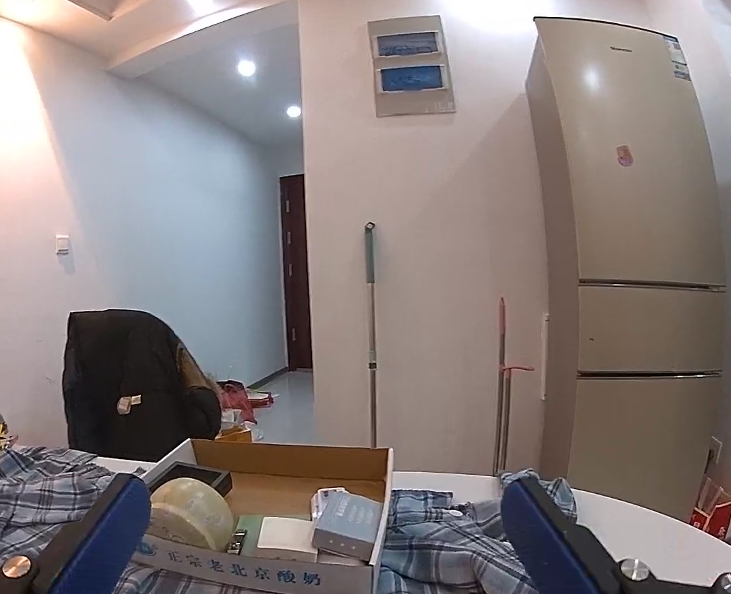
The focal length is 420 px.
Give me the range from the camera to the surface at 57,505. 320mm
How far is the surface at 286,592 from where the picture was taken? 244mm
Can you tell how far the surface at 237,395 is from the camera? 2727mm
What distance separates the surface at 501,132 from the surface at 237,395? 2293mm
